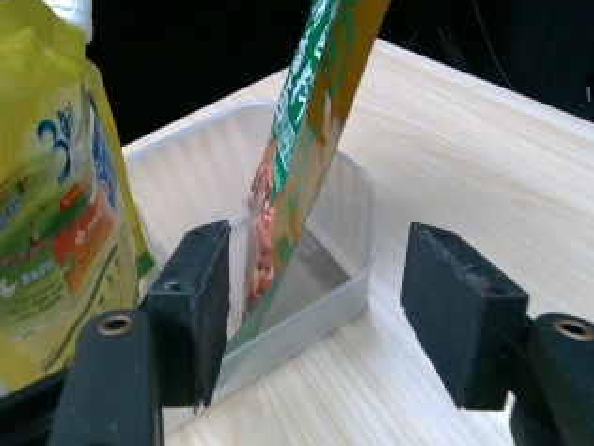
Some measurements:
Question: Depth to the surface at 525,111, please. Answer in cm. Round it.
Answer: ~37 cm

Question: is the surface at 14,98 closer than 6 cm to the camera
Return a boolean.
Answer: False

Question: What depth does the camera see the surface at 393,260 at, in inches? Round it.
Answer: ~11 in

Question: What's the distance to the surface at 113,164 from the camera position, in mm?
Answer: ~221 mm

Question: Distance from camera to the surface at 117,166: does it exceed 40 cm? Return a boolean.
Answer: False

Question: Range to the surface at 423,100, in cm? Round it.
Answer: ~41 cm

